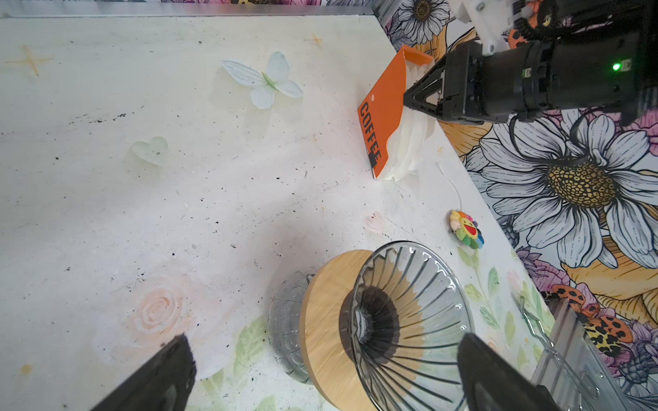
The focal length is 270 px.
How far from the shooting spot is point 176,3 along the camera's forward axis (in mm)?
383

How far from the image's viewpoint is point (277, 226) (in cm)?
33.7

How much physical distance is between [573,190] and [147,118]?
0.698m

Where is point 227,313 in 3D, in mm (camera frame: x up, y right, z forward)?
(-103, -105, 282)

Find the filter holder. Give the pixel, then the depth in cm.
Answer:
(382, 119), 40.3 cm

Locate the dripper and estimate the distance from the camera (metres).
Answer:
[410,333], 0.234 metres

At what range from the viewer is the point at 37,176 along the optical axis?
24.5 cm

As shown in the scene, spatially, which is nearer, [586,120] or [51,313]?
[51,313]

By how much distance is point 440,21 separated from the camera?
572mm

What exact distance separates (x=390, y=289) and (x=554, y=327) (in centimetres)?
51.1

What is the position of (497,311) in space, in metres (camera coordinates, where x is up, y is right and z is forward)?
(-0.170, 0.290, 0.476)

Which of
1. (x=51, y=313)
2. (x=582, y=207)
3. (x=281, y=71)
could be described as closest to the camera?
(x=51, y=313)

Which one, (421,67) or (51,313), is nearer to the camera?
(51,313)

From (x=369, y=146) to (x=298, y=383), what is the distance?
1.048 feet

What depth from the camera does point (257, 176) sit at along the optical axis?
1.132 ft

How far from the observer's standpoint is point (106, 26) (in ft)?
1.033

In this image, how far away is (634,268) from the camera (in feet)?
1.608

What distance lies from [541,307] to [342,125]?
50.7 centimetres

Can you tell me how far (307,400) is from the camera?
29.4 centimetres
